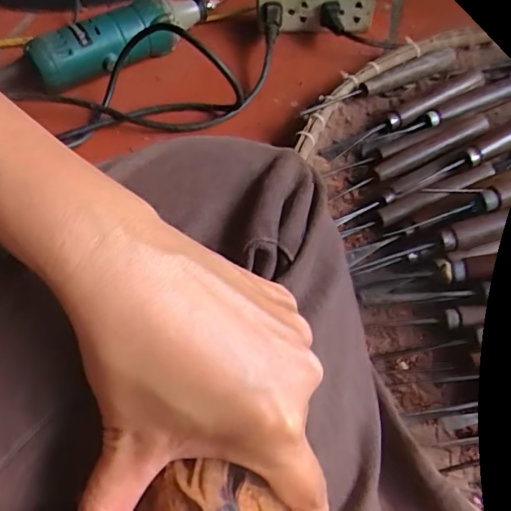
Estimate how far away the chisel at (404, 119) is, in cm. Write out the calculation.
Edge pixels: (324, 157), (484, 74)
Real size ≈ 16.5 cm
Apparent size = √((484 − 324)² + (157 − 74)²) = 180 px
Focal length ≈ 540 px
Distance from the camera = focal length × real size ÷ apparent size = 540 × 16.5 ÷ 180 = 49.5 cm
